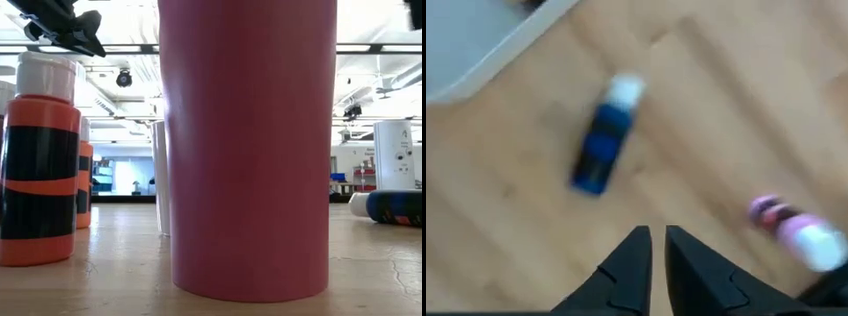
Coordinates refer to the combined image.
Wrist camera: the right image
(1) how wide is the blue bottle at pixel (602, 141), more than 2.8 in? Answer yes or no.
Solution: No
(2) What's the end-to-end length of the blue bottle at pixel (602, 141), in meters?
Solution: 0.099 m
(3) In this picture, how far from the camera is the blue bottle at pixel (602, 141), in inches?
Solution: 10.7 in
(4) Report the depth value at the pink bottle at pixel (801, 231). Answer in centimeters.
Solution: 24.0 cm
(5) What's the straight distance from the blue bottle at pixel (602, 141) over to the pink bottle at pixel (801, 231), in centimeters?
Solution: 16.3 cm
